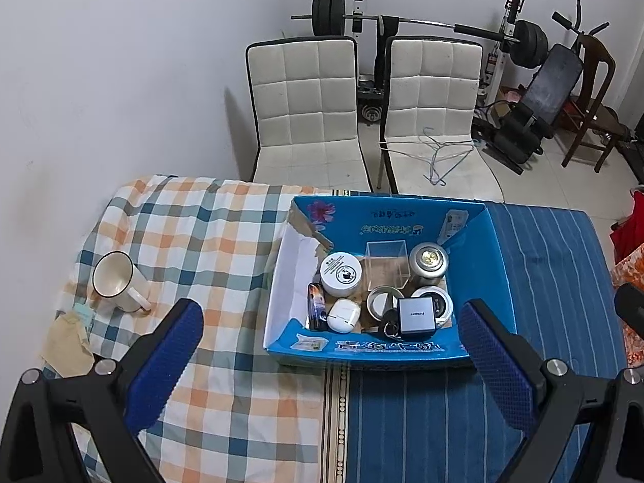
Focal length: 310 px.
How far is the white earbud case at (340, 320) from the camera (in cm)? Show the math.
Actual size ≈ 5.7 cm
Edges: (335, 332), (351, 300)
Apparent size = √((351 - 335)² + (332 - 300)²) = 36 px
Depth = focal length · actual size / apparent size = 310 · 5.7 / 36 = 49.1 cm
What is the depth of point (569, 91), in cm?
145.8
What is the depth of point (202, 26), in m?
0.872
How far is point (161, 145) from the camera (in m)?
0.794
